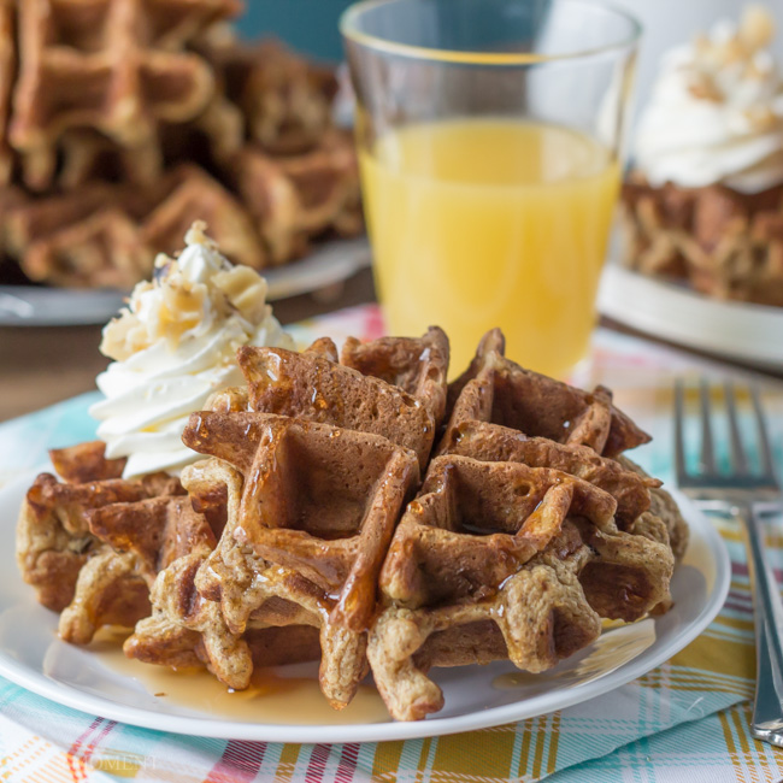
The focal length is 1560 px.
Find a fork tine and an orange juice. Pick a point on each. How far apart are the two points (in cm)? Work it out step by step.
Fork tine: at (680, 430), depth: about 47.8 cm
Orange juice: at (492, 235), depth: about 52.0 cm
Gap in the image plane: about 8.4 cm
Depth gap = 52.0 - 47.8 = 4.2 cm
Straight-line distance = sqrt(gap in the image plane^2 + depth gap^2) = sqrt(8.4^2 + 4.2^2) = 9.4 cm
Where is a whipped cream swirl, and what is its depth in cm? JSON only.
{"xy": [177, 353], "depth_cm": 37.2}
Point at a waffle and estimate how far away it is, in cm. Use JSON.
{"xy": [355, 525], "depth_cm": 33.0}
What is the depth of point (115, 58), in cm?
56.7
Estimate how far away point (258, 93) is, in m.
0.627
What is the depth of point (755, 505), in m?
0.437
